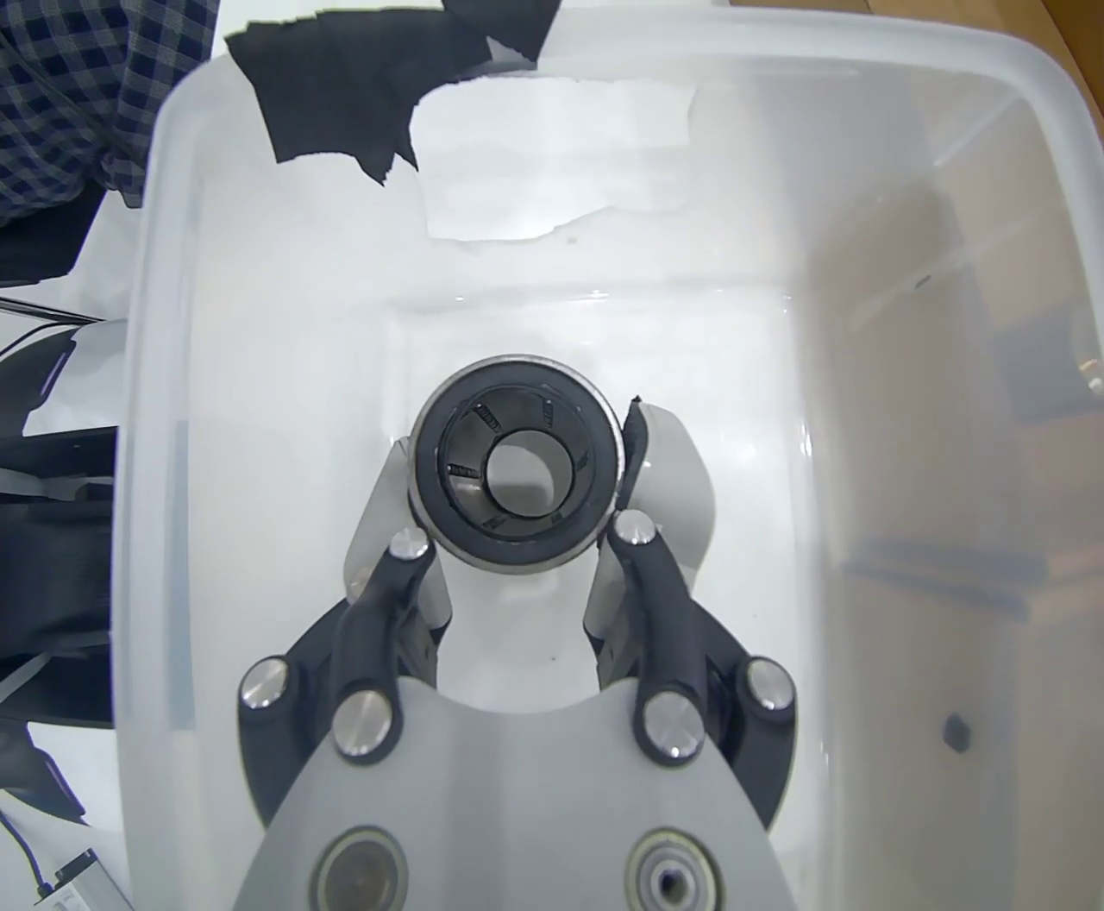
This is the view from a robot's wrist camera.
Question: What's the biggest dimension of the paper label? In inches, please.
Answer: About 2.8 inches.

Question: Where along the depth axis is the paper label, counting from the camera? In inches, please.
Answer: About 4.2 inches.

Question: Find the distance between the paper label seen at (552, 165) and the small black nut seen at (954, 730). In inches, please.
Answer: About 7.7 inches.

